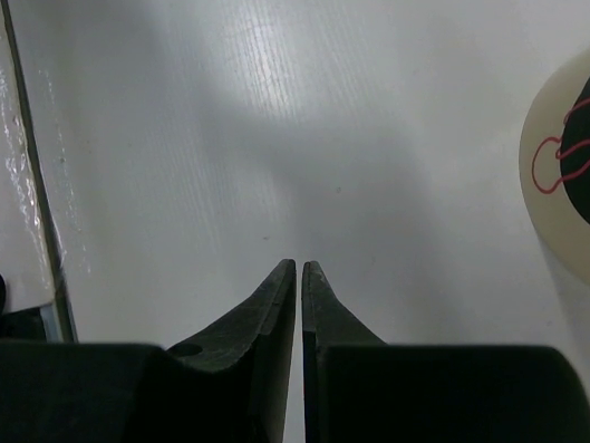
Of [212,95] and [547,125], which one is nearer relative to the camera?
[547,125]

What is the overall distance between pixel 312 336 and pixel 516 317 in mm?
270

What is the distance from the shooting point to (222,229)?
0.30 m

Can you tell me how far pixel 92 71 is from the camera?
0.31m

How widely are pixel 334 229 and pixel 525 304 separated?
147 mm

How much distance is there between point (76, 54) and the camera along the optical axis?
314mm

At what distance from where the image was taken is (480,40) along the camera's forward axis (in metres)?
0.33

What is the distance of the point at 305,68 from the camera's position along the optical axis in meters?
0.32

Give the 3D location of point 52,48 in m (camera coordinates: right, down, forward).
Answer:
(-0.172, -0.123, 0.314)

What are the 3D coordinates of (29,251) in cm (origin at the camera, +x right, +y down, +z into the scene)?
(-17.5, 2.0, 29.5)

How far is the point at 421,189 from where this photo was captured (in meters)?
0.31

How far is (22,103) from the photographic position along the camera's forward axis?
0.31 m

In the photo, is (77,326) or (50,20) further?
(50,20)

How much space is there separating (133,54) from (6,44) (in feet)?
0.28

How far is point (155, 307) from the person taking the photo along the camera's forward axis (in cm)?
29.6

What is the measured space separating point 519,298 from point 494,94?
0.498 ft

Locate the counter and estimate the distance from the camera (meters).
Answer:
(228, 84), 0.315 meters
